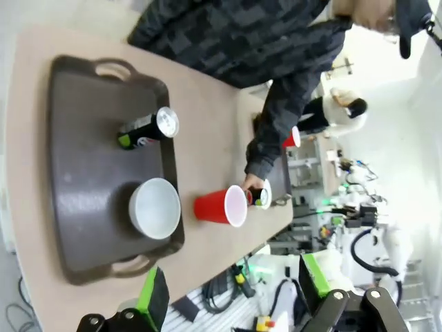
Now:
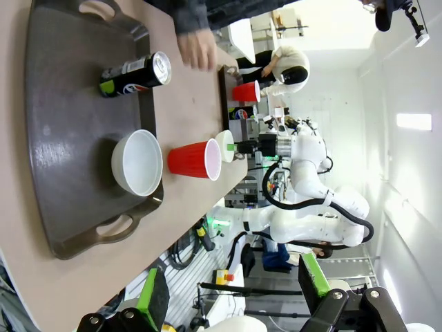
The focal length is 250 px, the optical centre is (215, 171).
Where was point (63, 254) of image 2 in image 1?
[76, 280]
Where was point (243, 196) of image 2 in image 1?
[297, 243]
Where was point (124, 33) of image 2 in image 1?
[144, 90]
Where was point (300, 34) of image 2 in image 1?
[349, 73]
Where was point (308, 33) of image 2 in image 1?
[356, 70]
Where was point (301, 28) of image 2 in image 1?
[349, 66]
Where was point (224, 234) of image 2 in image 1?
[267, 282]
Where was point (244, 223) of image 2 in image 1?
[286, 269]
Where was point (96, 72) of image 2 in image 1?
[114, 127]
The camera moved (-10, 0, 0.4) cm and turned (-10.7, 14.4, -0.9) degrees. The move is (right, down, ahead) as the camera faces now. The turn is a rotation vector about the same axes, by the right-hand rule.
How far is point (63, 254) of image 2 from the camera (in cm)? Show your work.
In image 1: (76, 280)
Lens distortion: too large to triangulate
Depth by eye ≈ 29.8 cm
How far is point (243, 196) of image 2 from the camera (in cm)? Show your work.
In image 1: (297, 243)
Lens distortion: too large to triangulate
Depth by eye ≈ 309.6 cm
